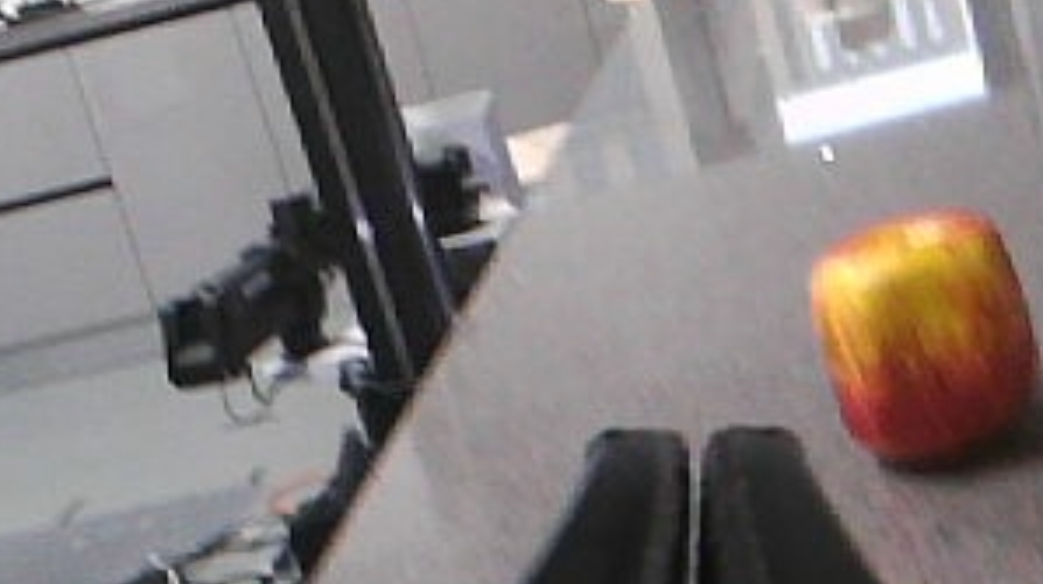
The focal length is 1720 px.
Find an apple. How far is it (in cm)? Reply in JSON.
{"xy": [915, 302], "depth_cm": 50.1}
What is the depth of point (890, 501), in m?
0.506
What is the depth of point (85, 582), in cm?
297.2
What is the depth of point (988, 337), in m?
0.502
